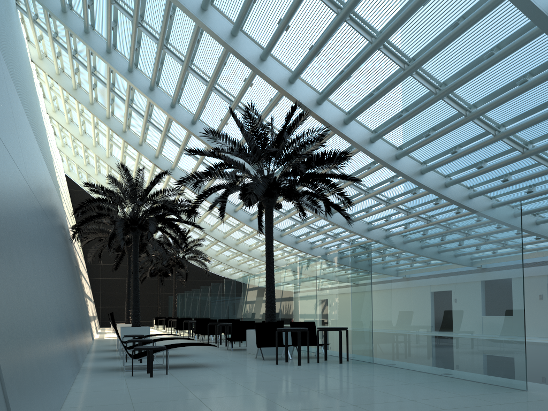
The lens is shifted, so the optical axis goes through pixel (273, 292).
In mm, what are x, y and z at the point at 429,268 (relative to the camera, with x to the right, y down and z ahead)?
(2788, -420, 8366)

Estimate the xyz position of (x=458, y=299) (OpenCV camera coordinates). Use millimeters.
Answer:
(3031, 117, 7672)

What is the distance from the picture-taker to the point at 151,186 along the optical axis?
55.0 feet

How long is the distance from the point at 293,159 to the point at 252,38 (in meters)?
3.56

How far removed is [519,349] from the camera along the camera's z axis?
6530mm

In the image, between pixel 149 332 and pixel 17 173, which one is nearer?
pixel 17 173

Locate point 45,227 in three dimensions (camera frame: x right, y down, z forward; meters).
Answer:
(-4.35, -1.23, 8.87)

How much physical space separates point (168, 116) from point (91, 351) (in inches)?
375

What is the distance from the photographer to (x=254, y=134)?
12372 millimetres

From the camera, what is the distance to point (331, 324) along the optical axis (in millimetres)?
11984

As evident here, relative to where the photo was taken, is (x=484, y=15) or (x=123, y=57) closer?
(x=484, y=15)

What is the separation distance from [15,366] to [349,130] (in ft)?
39.1

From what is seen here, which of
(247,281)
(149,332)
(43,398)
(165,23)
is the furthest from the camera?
(247,281)

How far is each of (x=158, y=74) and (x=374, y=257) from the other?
39.2ft

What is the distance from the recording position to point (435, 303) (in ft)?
26.9

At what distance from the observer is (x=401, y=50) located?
10572mm

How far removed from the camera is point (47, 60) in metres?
22.0

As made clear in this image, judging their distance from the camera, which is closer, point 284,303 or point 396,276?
point 396,276

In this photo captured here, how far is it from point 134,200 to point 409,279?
1144cm

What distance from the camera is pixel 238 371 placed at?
29.0 ft

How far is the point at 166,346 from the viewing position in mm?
9775

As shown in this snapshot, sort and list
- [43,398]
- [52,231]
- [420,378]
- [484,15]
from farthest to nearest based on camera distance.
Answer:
1. [52,231]
2. [484,15]
3. [420,378]
4. [43,398]

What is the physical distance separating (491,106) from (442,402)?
7.87 m
